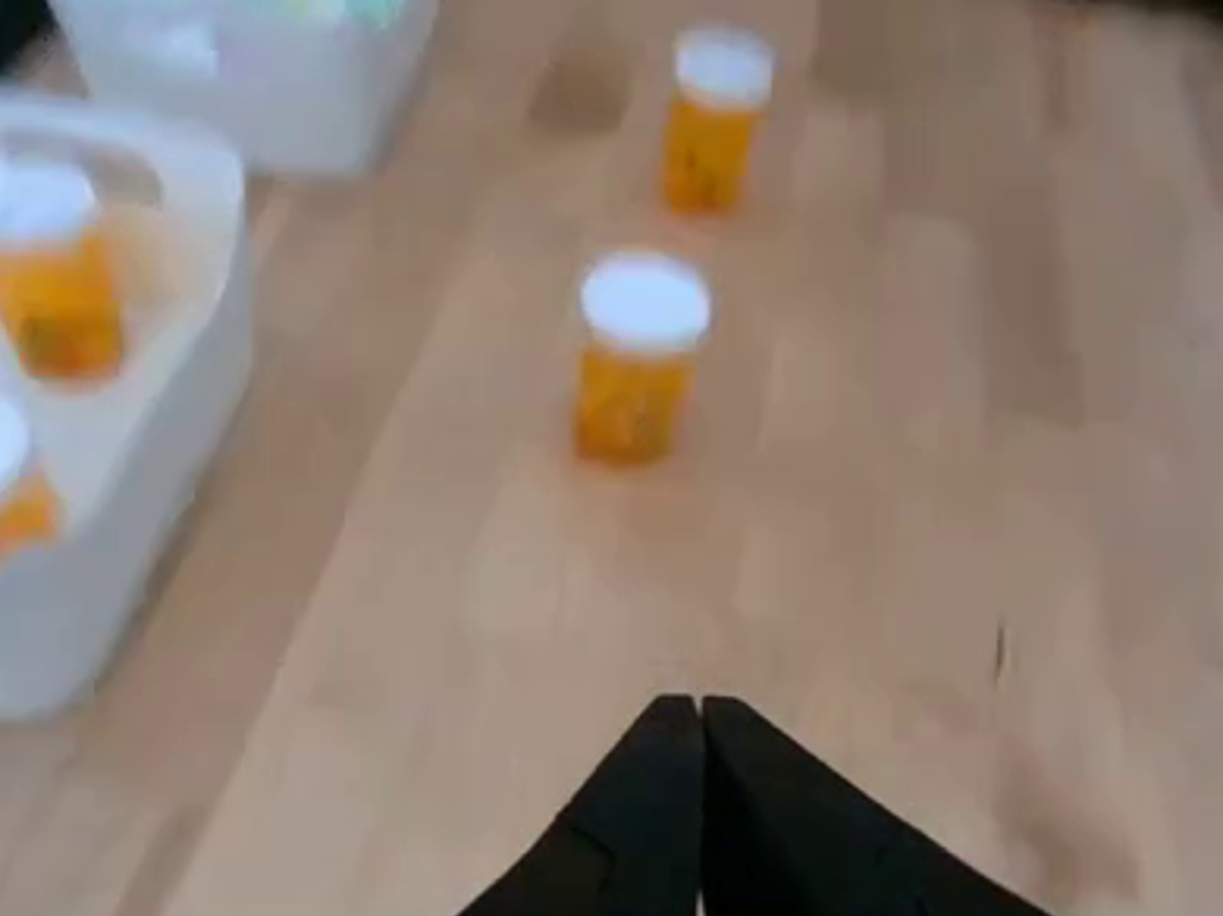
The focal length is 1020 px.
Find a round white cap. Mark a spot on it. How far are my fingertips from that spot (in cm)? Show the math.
Where the fingertips would meet: at (699, 752), depth ≈ 11.0 cm
Round white cap: at (647, 308), depth ≈ 34.8 cm
Forward = object depth - fingertip depth = 34.8 - 11.0 = 23.8 cm
Right of the fingertips ≈ 0.4 cm
Down from the fingertips ≈ -11.0 cm
Total distance = √(forward² + right² + down²) = √(23.8² + 0.4² + (-11.0)²) = 26.2 cm
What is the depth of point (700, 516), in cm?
38.3
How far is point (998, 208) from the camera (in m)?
0.530
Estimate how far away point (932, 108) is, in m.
0.581
